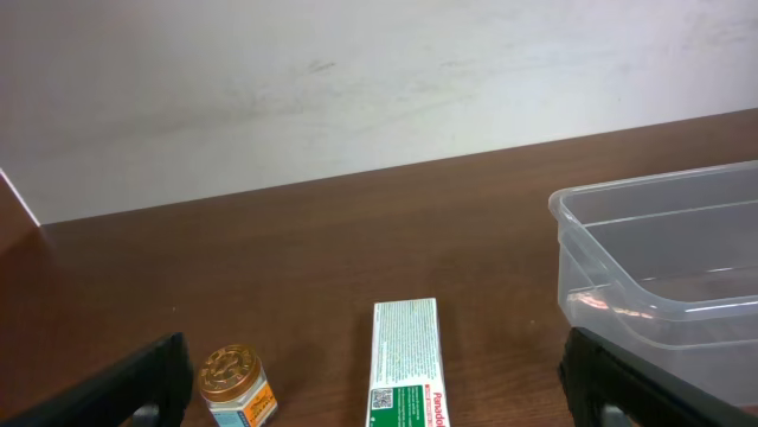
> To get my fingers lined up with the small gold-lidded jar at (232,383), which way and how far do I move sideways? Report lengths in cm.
Probably 9.2 centimetres left.
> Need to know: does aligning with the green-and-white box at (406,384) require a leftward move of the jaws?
no
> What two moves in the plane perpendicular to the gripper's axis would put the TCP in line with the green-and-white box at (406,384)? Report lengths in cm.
You'd move 1.8 centimetres right and 13.5 centimetres down.
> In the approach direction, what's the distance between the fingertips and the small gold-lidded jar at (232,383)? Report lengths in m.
Around 0.097 metres to go.
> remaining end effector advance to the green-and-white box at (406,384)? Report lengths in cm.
The green-and-white box at (406,384): 10.3 centimetres.
